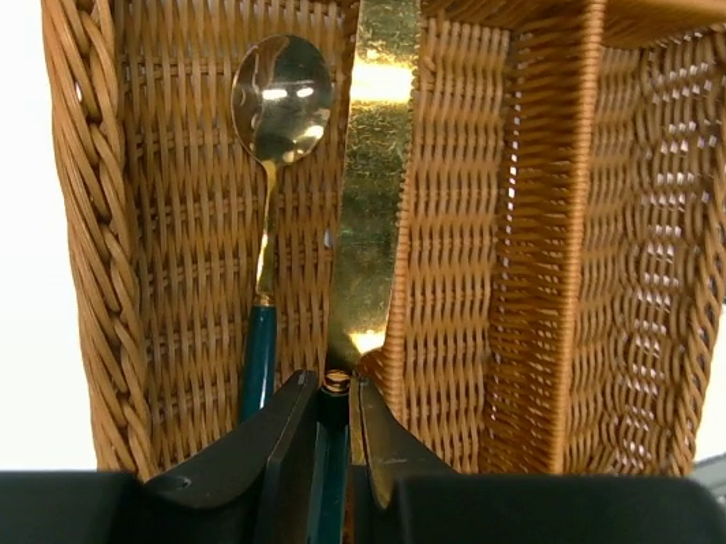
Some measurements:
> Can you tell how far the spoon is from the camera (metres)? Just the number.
0.192
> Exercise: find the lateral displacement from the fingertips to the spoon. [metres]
left by 0.019
